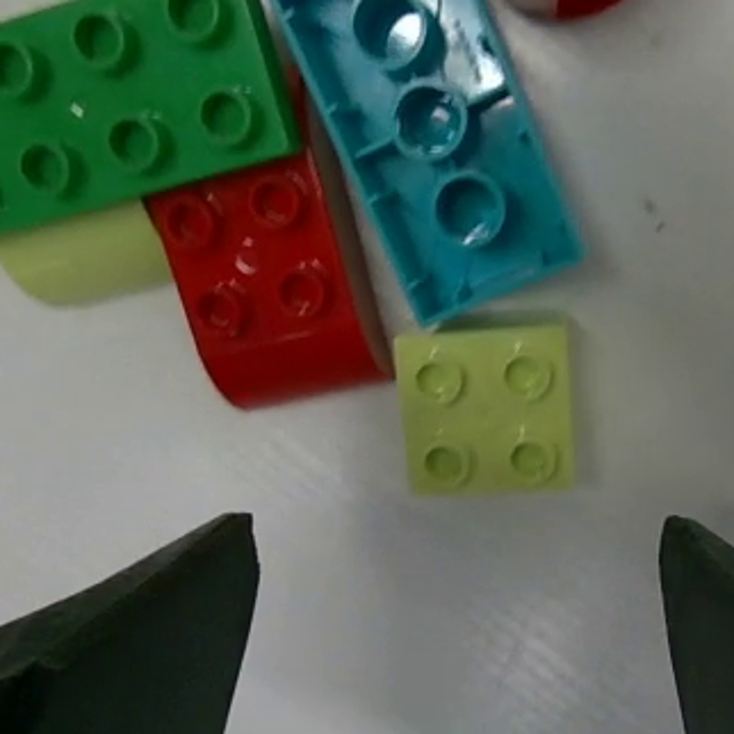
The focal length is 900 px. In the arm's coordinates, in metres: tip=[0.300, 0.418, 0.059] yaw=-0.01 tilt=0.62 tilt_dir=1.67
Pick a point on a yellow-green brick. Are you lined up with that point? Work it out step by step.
Yellow-green brick: at (482, 393)
Going straight down, the gripper lands at: (468, 494)
Offset right in the picture: about 0.003 m
Offset up in the picture: about 0.019 m
Picture right, in the arm's axes = (cos(yaw), sin(yaw)) = (cos(-0.01), sin(-0.01)) = (1.000, -0.010)
Picture up, in the arm's axes = (-sin(yaw), cos(yaw)) = (0.010, 1.000)
Move = offset right * picture right + offset up * picture up = 0.003 * (1.000, -0.010) + 0.019 * (0.010, 1.000) = (0.003, 0.019) m
New position = tip + move = (0.300, 0.418) + (0.003, 0.019) = (0.303, 0.437) m
Length of the move = sqrt(0.003^2 + 0.019^2) = 0.019 m
Lined up (within 0.02 m)? 0.019 < 0.02, so yes
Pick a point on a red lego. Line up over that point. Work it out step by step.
Red lego: at (258, 240)
Going straight down, the gripper lands at: (468, 494)
Offset right in the picture: about -0.036 m
Offset up in the picture: about 0.047 m
Picture right, in the arm's axes = (cos(yaw), sin(yaw)) = (cos(-0.01), sin(-0.01)) = (1.000, -0.010)
Picture up, in the arm's axes = (-sin(yaw), cos(yaw)) = (0.010, 1.000)
Move = offset right * picture right + offset up * picture up = -0.036 * (1.000, -0.010) + 0.047 * (0.010, 1.000) = (-0.036, 0.047) m
New position = tip + move = (0.300, 0.418) + (-0.036, 0.047) = (0.264, 0.465) m
Length of the move = sqrt((-0.036)^2 + 0.047^2) = 0.059 m
Lined up before the move (within 0.02 m)? 0.059 >= 0.02, so no
